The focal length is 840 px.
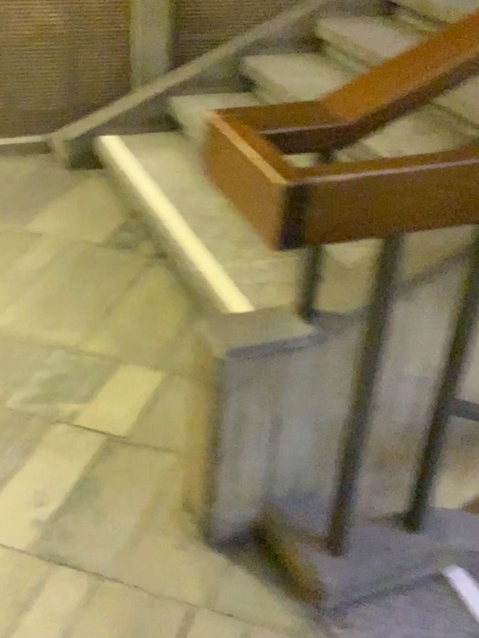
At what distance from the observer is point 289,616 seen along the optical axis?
1.69m

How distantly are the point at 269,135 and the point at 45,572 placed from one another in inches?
39.5

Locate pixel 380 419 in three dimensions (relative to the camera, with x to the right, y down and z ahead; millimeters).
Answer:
(313, 223, 1882)

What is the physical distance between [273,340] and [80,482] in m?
0.65

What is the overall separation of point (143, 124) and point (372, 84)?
7.47ft

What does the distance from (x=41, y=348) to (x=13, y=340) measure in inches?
3.6

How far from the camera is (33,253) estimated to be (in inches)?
113

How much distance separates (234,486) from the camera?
1777 millimetres

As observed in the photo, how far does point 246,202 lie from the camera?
4.61ft

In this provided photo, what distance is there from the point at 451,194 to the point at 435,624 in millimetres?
880

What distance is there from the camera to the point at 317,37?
3.58m

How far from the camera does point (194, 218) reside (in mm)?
2864

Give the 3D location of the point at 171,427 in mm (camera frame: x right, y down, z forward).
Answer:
(-172, 273, 2140)

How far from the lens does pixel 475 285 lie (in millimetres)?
1585

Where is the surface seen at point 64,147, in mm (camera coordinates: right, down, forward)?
(-737, -725, 3552)

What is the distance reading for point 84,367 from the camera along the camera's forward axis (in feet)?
7.67

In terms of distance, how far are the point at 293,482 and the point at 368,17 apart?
247cm

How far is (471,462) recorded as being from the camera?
6.67 feet
